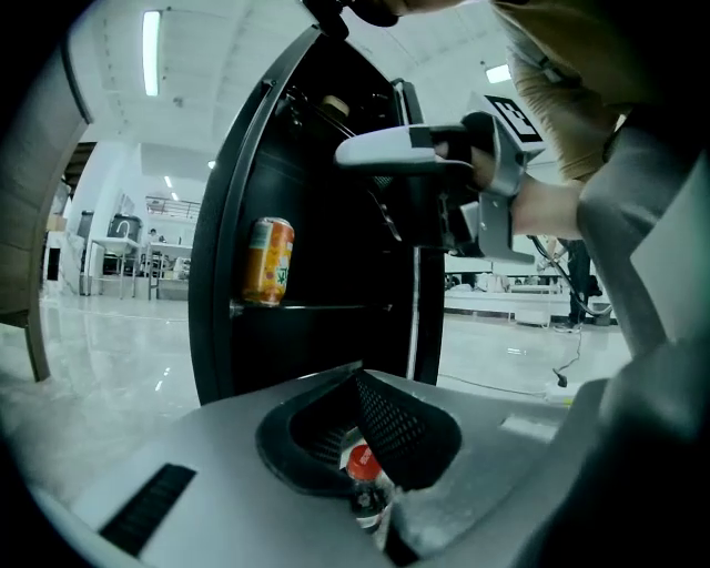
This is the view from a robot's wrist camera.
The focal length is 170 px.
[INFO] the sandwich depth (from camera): No sandwich in this image.
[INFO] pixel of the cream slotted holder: Not found.
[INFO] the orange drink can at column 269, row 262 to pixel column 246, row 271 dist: 1.2 in.
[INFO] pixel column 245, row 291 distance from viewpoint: 7.2 in.
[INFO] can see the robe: No.
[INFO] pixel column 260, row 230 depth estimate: 7.1 in.
